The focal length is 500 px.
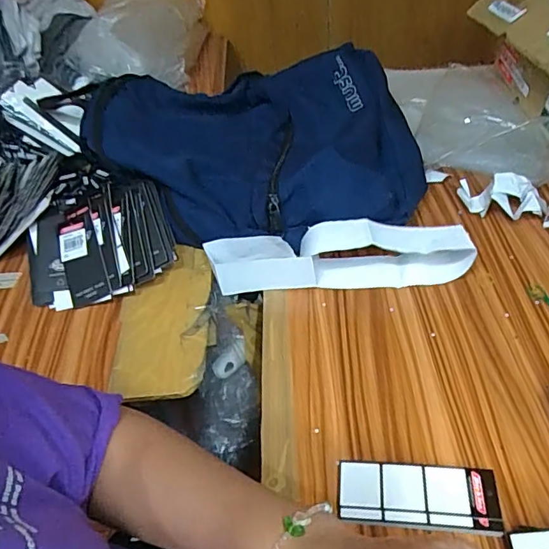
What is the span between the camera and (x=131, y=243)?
570 mm

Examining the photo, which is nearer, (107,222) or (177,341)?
(177,341)

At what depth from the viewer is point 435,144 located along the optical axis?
696mm

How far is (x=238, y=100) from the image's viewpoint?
0.763 meters

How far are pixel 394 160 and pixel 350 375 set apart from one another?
0.302 m

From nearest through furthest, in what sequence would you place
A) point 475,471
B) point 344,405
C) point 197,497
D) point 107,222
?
point 197,497, point 475,471, point 344,405, point 107,222

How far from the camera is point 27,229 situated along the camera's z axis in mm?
611

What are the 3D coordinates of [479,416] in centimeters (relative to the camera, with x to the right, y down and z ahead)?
(17.8, 12.3, 42.7)

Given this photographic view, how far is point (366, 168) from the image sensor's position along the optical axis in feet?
1.919

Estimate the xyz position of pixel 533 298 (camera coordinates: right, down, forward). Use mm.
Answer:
(270, 25, 511)

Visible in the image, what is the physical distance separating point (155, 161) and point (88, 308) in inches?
7.58

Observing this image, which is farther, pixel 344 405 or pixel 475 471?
pixel 344 405

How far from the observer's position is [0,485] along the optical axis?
247 mm

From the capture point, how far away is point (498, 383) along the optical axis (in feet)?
1.464

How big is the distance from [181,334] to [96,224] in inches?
6.77

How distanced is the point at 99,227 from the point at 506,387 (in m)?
0.462

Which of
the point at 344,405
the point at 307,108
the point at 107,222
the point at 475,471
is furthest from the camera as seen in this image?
the point at 307,108

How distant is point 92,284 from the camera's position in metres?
0.562

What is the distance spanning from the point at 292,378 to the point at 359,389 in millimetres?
63

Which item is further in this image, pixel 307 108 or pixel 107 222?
pixel 307 108

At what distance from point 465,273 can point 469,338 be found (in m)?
0.088

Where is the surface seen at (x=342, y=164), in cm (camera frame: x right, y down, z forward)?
(7.8, -12.6, 57.2)

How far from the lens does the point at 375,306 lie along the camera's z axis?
0.527 meters
